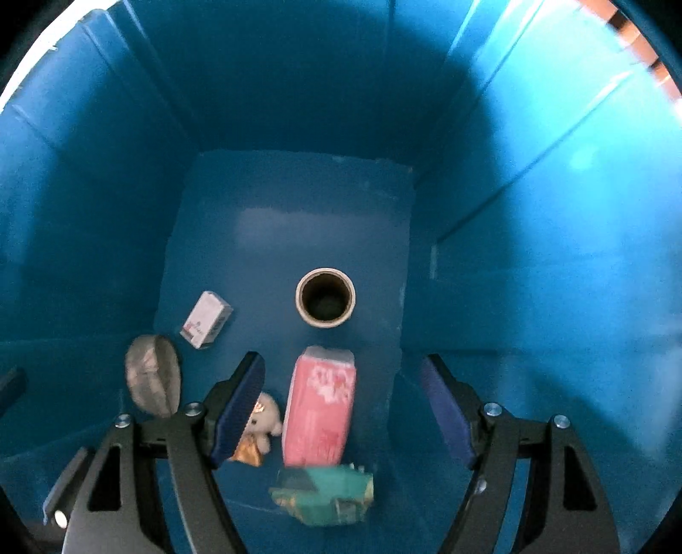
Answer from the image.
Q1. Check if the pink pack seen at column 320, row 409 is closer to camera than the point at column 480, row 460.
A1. No

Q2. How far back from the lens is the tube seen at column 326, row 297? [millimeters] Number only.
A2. 290

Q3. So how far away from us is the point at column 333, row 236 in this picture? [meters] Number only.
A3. 0.319

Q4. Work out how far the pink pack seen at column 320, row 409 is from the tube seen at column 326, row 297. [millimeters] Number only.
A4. 121

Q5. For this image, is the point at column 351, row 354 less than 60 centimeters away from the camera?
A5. Yes

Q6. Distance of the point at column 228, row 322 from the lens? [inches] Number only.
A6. 12.1

